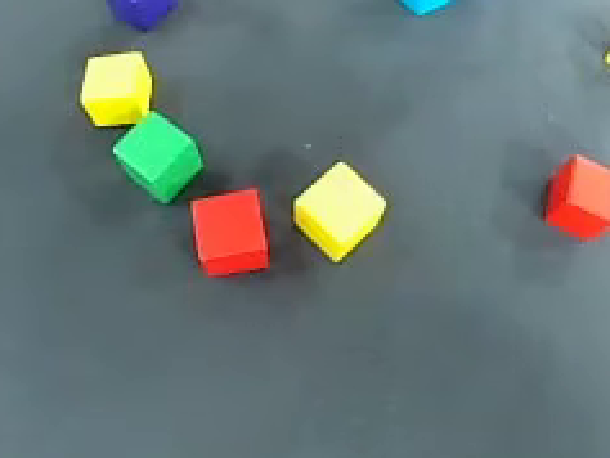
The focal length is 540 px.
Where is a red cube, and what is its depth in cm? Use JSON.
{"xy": [230, 230], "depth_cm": 24.0}
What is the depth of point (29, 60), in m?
0.30
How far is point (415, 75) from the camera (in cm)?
28.9
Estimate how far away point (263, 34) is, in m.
0.30
